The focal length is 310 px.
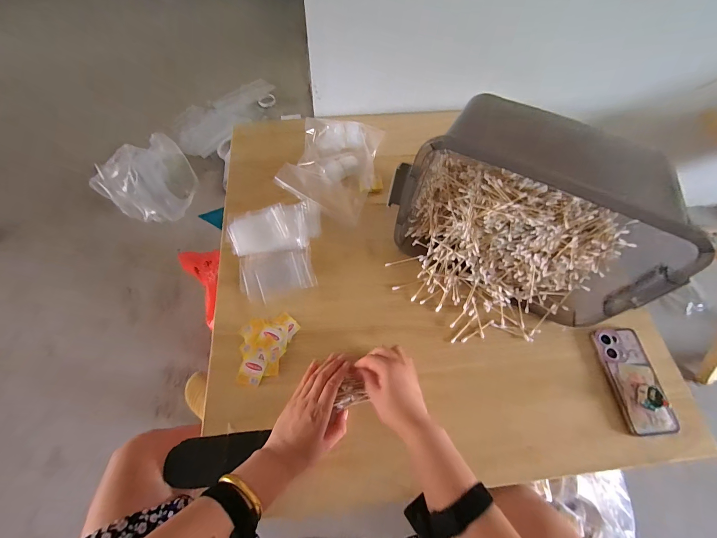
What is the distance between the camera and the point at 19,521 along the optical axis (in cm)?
108.2

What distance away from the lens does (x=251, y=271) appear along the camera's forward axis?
57.1cm

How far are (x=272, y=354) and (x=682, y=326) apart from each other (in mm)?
1472

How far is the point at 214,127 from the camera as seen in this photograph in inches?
59.07

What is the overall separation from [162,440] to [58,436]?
1056 millimetres

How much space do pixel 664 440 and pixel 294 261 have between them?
659 millimetres

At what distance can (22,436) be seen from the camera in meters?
1.058

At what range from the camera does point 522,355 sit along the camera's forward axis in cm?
50.9

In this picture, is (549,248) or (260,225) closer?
(549,248)

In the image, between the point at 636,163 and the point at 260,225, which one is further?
the point at 260,225

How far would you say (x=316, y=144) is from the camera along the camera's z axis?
2.287ft

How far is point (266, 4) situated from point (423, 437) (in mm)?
2665

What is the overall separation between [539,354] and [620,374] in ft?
0.446

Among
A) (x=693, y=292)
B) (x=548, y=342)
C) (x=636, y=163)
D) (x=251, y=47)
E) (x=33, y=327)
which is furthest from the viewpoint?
(x=251, y=47)

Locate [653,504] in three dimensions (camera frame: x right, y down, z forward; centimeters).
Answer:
(85.4, 68.2, 89.4)

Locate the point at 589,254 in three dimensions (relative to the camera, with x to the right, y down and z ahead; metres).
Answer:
(0.369, -0.023, 0.494)

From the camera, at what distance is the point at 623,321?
574 millimetres

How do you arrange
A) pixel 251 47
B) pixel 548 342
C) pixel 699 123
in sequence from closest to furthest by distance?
pixel 548 342
pixel 699 123
pixel 251 47

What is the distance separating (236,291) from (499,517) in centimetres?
48.4

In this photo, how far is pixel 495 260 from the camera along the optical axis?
54.9 cm

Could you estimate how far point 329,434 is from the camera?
1.474 feet

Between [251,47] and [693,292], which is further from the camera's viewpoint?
[251,47]

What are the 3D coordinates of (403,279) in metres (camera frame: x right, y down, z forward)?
(0.083, 0.020, 0.574)
